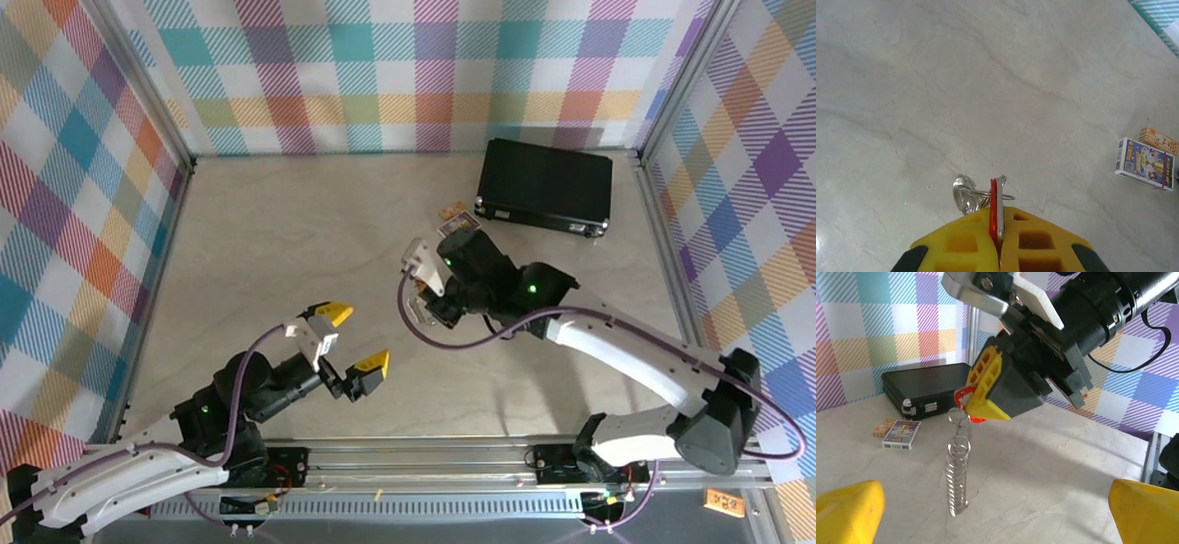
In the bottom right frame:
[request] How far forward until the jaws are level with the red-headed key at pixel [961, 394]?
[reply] The approach depth from the fingertips to the red-headed key at pixel [961, 394] is about 11.0 cm.
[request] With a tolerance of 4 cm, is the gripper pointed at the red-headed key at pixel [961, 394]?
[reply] yes
